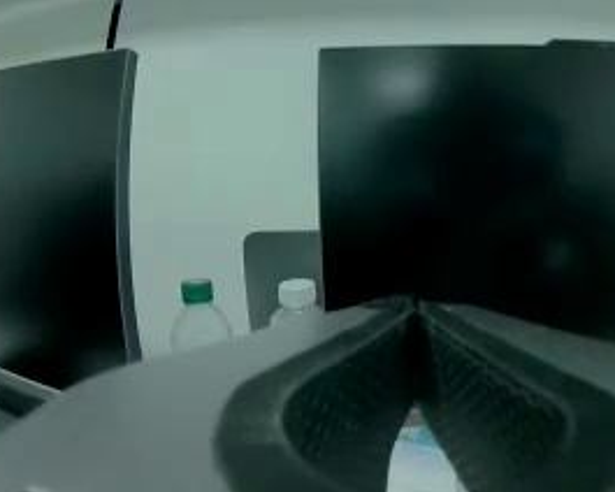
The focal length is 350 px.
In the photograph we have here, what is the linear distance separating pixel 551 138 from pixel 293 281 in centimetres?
30.3

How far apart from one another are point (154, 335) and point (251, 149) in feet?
1.623

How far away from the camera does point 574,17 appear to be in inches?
21.43

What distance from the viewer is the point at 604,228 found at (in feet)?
0.728

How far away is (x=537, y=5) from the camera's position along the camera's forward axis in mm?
562

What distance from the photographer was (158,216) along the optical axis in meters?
0.828

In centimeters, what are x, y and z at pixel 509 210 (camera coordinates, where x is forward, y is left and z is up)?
(23.9, -15.2, 2.1)

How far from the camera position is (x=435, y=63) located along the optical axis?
0.774ft

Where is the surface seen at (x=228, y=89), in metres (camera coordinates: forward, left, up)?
(0.752, 0.191, 0.338)

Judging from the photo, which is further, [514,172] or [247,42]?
[247,42]

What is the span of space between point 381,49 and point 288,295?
26.5 cm

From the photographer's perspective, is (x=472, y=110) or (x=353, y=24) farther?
(x=353, y=24)

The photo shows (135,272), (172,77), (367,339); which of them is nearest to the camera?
(367,339)

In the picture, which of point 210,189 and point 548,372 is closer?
point 548,372

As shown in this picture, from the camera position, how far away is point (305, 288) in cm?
39.3

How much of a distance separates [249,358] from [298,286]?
31.3 centimetres

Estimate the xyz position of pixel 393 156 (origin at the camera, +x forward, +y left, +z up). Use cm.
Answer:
(25.4, -6.3, 6.6)

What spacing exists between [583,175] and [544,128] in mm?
52

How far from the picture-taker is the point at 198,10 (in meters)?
0.741

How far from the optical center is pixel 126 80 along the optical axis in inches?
10.47

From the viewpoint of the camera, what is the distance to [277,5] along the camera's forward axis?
69.8cm

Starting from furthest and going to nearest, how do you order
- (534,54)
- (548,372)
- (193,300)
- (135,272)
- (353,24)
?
(135,272)
(353,24)
(193,300)
(534,54)
(548,372)

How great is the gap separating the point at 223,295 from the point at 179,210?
0.692ft
